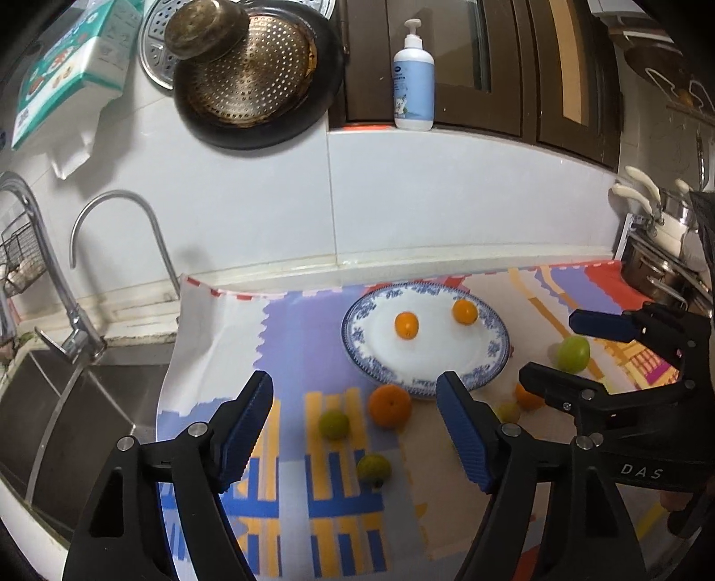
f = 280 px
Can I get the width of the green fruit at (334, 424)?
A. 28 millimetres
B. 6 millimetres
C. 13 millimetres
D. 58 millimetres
A
